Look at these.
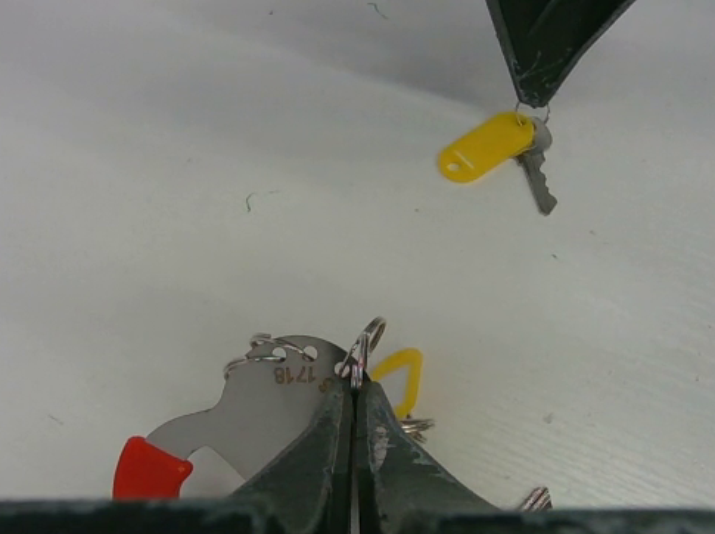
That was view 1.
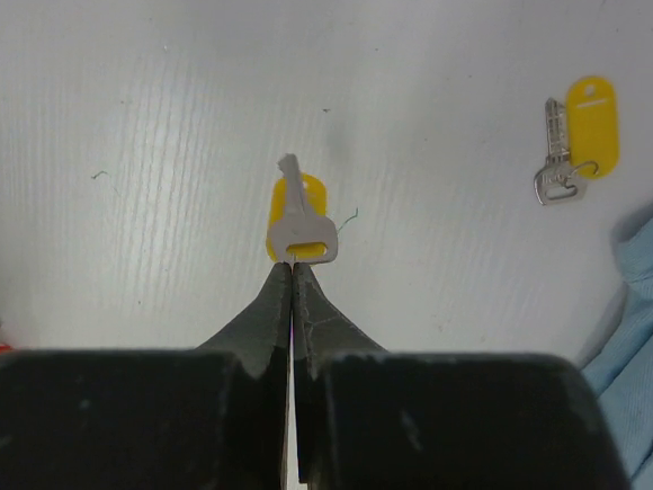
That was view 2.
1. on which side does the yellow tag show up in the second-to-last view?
right
